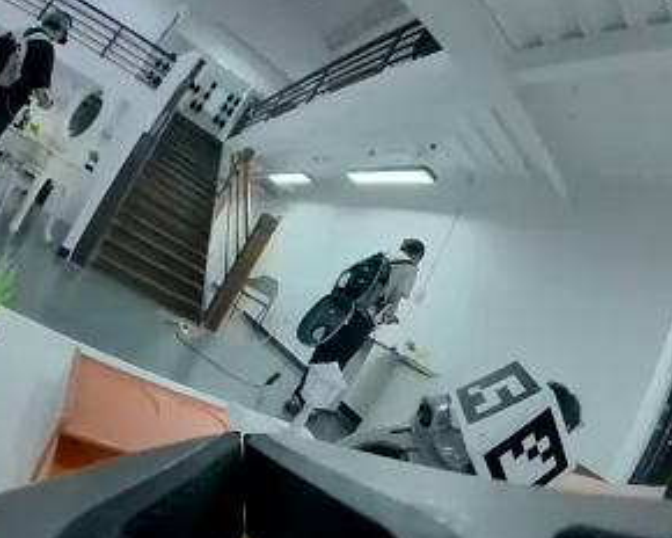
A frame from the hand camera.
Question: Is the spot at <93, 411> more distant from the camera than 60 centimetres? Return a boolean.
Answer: False

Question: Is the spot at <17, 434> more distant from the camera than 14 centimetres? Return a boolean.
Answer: True

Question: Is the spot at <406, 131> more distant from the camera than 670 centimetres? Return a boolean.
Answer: False

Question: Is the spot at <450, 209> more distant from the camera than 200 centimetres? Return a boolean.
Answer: True

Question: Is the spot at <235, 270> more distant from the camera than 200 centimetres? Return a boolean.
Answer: True

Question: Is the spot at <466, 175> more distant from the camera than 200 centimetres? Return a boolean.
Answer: True

